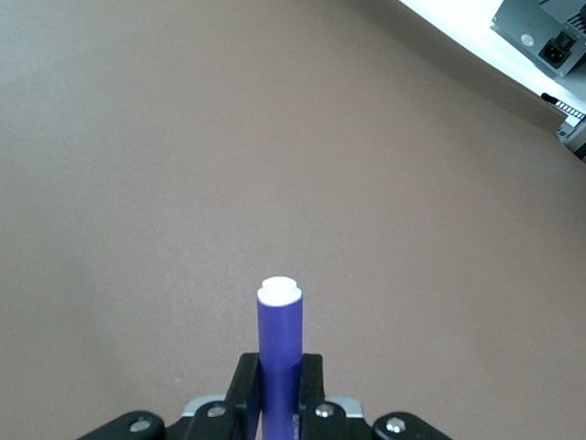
Input: What's the length of the vector from the purple pen near <278, 336> to the grey box near <576, 19>, in meters?
Output: about 0.541 meters
Input: How far off is the purple pen near <278, 336> from whoever took this picture, in meters?
Output: about 0.143 meters
Input: hey which is further back, the spot at <196, 366> or the spot at <321, 99>
Output: the spot at <321, 99>
Input: camera to the grey box near <576, 19> distance pls
Measure in meters.
Output: about 0.474 meters
Input: What distance separates the spot at <493, 302> from the camera, in meters?
Output: about 0.349 meters
